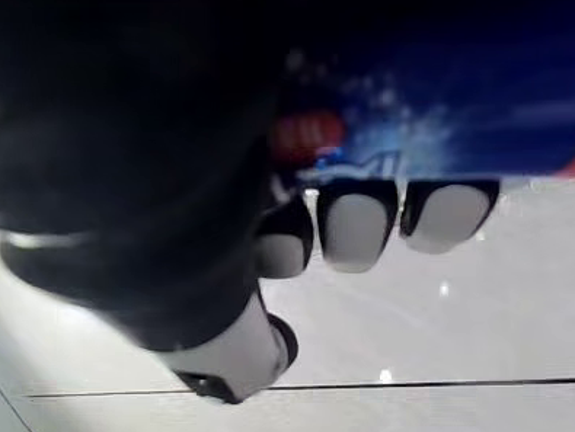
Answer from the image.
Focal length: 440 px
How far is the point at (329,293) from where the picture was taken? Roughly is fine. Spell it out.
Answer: Fifty-four centimetres
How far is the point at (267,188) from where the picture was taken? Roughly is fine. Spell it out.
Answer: Seven centimetres
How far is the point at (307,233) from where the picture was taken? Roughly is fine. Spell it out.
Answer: Twelve centimetres
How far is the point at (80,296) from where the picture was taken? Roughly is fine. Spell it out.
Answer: Seven centimetres
